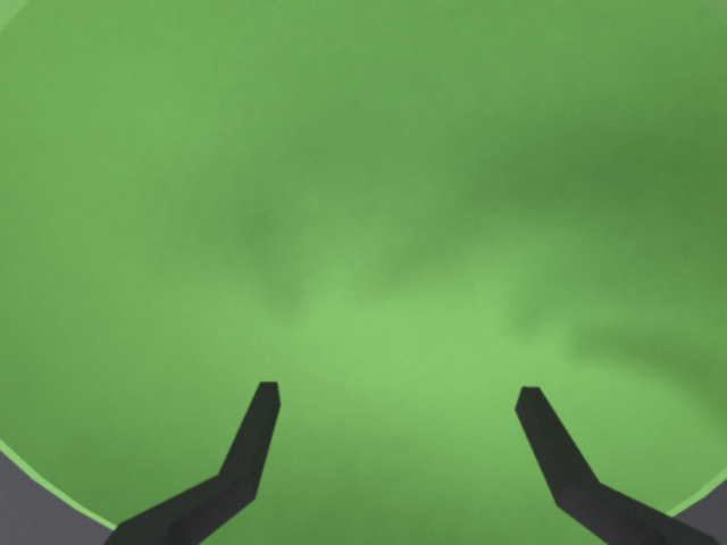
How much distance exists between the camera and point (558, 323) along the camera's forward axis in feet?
0.36

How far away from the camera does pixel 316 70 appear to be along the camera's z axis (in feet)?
0.23

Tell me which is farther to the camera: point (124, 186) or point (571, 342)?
point (571, 342)

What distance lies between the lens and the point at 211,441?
130 mm

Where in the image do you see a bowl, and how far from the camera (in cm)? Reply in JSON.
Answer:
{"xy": [364, 256], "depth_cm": 11.0}

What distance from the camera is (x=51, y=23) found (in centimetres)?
4.7

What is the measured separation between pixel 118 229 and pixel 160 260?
1.5 cm

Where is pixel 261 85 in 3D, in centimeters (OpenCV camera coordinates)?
(-2.1, -3.8, 7.2)

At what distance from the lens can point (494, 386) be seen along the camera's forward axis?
13.0cm

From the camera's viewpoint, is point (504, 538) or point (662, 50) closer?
point (662, 50)

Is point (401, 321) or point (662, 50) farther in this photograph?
point (401, 321)

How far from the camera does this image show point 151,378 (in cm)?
11.6

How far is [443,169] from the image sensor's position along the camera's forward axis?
3.67 inches

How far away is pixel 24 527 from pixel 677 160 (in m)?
0.35

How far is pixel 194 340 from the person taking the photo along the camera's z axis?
0.396 ft

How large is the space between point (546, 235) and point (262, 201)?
8.0cm

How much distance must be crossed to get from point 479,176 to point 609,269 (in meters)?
0.04

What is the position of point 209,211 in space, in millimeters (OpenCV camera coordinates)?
(-43, -17, 98)
